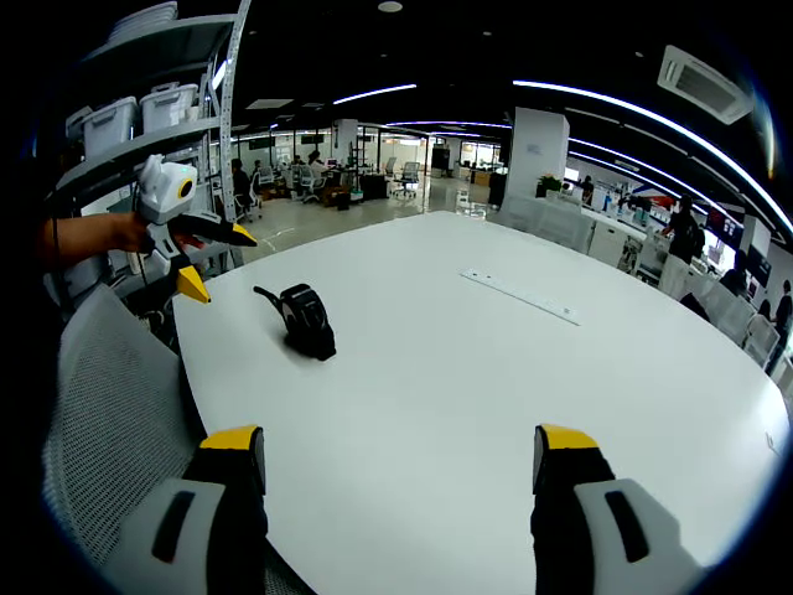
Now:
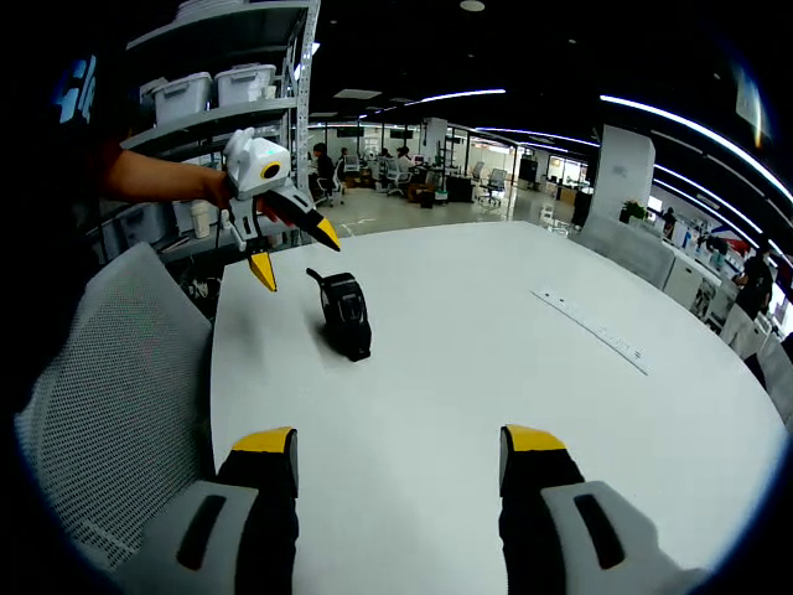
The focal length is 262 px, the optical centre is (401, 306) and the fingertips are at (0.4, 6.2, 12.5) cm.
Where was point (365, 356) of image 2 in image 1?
[331, 354]
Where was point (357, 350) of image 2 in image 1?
[324, 350]
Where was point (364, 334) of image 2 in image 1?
[328, 335]
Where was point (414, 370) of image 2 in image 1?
[377, 359]
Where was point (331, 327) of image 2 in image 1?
[294, 335]
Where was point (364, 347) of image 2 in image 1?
[330, 347]
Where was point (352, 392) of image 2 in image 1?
[329, 387]
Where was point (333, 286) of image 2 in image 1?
[295, 297]
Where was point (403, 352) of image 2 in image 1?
[364, 348]
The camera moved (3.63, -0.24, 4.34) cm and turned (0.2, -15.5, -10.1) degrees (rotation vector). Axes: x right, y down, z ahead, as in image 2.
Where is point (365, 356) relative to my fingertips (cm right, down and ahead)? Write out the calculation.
Match in image 1: (331, 354)
Lens distortion: small
With the camera's turn undone = (331, 354) rotated by (-0.2, 15.5, 10.1) degrees = (396, 347)
Disparity in x = 396 - 365 = 31 px
Pixels from centre = 396 - 401 = -5 px
Depth = (focal length * move right - pixels from centre * move ahead) / disparity = (262 * 3.63 - (-5) * 4.34) / 31 = (951.06 - (-21.7)) / 31 = 972.76 / 31 = 31.4 cm
Right of the camera = (x - centre x) * depth / focal length = (365 - 401) * 31.4 / 262 = -4.3 cm
Down from the camera = (y - centre y) * depth / focal length = (356 - 306) * 31.4 / 262 = 6.0 cm
Offset = (right, down, depth) - fingertips = (-4.3, 6.0, 31.4) - (0.4, 6.2, 12.5) = (-4.7, -0.2, 18.9) cm
Would closing now pinch that exact spot? no
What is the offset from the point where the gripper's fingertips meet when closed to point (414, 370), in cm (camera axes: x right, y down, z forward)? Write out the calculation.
Match in image 1: (377, 359)
Lens distortion: small
With the camera's turn undone = (377, 359) rotated by (-0.2, 15.5, 10.1) degrees = (439, 362)
Disparity in x = 439 - 414 = 25 px
Pixels from centre = 439 - 401 = 38 px
Depth = (focal length * move right - pixels from centre * move ahead) / disparity = (262 * 3.63 - 38 * 4.34) / 25 = (951.06 - 164.92) / 25 = 786.14 / 25 = 31.4 cm
Right of the camera = (x - centre x) * depth / focal length = (414 - 401) * 31.4 / 262 = 1.6 cm
Down from the camera = (y - centre y) * depth / focal length = (370 - 306) * 31.4 / 262 = 7.7 cm
Offset = (right, down, depth) - fingertips = (1.6, 7.7, 31.4) - (0.4, 6.2, 12.5) = (1.2, 1.5, 18.9) cm
Would closing now pinch that exact spot? no
